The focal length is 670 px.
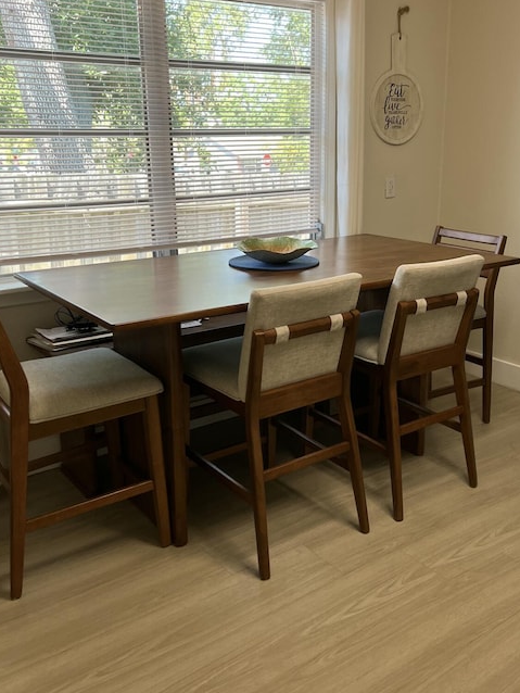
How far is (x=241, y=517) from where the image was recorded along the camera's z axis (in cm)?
257

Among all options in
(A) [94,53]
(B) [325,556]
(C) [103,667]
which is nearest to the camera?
(C) [103,667]

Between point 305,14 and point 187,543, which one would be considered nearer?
point 187,543

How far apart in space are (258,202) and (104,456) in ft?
4.85

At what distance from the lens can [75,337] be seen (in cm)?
273

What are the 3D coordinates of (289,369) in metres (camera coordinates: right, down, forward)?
(0.10, 0.07, 2.17)

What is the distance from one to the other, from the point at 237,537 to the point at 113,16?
2.19 meters

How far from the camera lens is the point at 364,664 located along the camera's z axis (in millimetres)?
1860

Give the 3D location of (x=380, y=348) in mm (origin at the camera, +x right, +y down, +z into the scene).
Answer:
(453, 5, 2491)

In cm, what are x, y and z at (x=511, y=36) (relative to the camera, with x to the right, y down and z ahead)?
(135, -166, 345)

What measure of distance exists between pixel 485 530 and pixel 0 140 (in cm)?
240

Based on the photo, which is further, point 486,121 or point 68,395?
point 486,121

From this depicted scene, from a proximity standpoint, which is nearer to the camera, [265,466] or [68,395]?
[68,395]

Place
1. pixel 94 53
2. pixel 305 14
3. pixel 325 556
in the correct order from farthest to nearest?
1. pixel 305 14
2. pixel 94 53
3. pixel 325 556

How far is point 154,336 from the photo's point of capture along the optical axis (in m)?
2.31

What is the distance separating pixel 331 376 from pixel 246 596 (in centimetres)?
76

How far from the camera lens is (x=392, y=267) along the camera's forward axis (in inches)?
102

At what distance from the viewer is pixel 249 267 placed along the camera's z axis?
104 inches

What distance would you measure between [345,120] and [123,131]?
45.9 inches

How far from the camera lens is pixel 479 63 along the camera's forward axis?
3.65 meters

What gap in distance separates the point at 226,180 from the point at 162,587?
77.1 inches

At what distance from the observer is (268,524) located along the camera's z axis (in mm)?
2531

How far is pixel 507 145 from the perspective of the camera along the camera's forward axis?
3.60 metres
